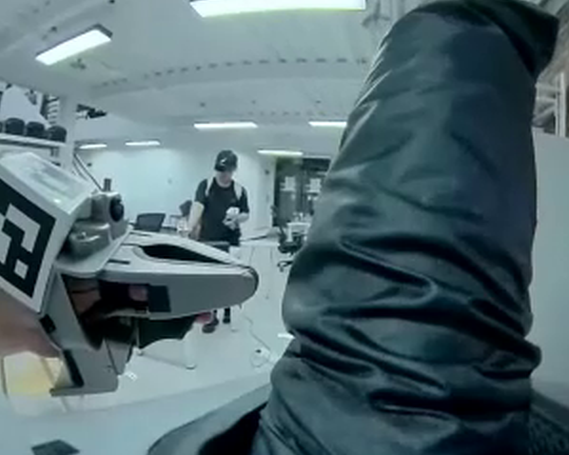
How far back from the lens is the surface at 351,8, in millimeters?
About 1580 mm from the camera.

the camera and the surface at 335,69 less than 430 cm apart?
yes

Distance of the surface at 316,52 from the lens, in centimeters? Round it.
The surface at 316,52 sits about 303 cm away.

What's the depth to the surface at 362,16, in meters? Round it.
The surface at 362,16 sits about 2.19 m away.

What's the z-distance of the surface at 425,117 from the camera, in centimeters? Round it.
I'd estimate 8 cm.

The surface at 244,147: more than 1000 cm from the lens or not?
no

